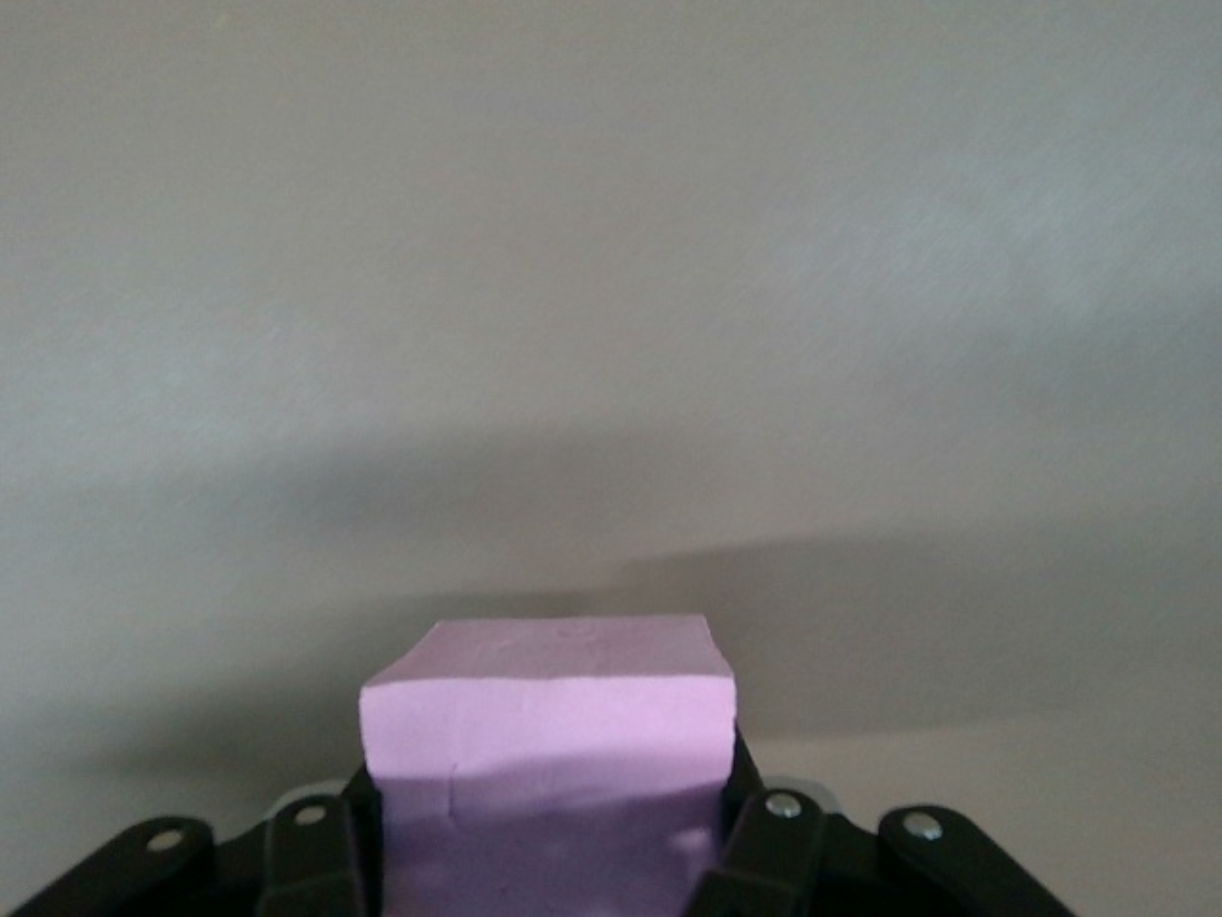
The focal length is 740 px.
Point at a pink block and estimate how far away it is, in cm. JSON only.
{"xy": [548, 755], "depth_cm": 11.8}
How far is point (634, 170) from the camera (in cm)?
22.2
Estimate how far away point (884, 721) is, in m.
0.236
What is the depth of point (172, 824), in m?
0.107
